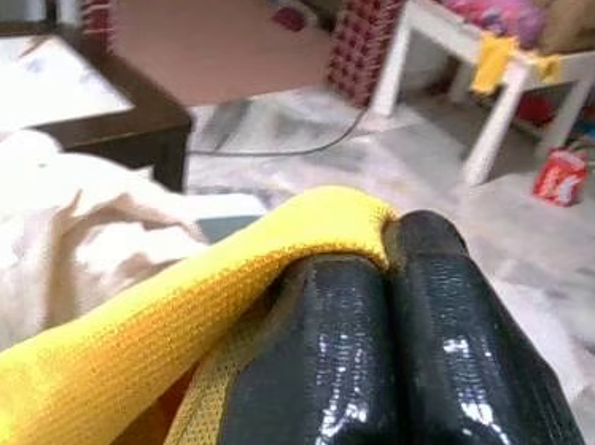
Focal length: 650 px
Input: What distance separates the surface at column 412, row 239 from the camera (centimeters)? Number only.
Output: 8.1
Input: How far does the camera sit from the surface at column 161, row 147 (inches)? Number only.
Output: 38.1
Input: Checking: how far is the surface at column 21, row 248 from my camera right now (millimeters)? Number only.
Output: 377
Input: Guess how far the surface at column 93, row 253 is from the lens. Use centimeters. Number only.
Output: 37.2
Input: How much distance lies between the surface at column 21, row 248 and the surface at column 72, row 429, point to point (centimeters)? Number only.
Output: 31.3
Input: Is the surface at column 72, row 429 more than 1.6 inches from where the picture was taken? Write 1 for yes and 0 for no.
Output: 1
